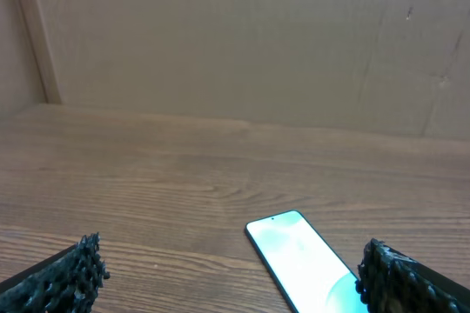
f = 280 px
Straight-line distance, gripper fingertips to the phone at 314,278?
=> 8.4 in
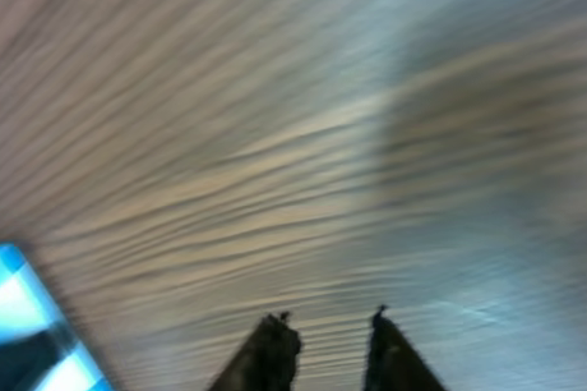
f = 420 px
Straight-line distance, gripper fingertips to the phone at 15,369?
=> 8.9 in
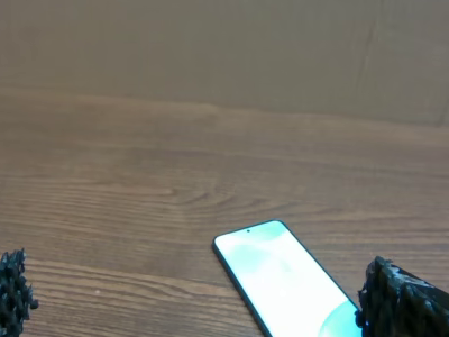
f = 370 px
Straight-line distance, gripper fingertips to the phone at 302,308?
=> 8.4 in
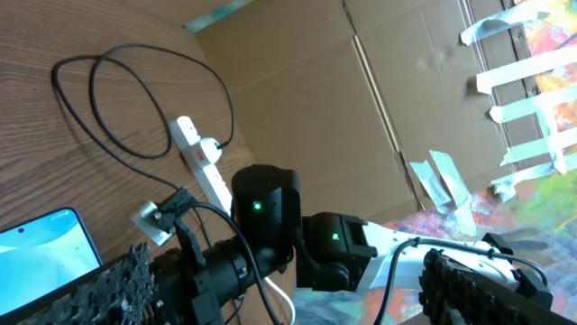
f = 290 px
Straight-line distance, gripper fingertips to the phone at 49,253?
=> 11.1 in
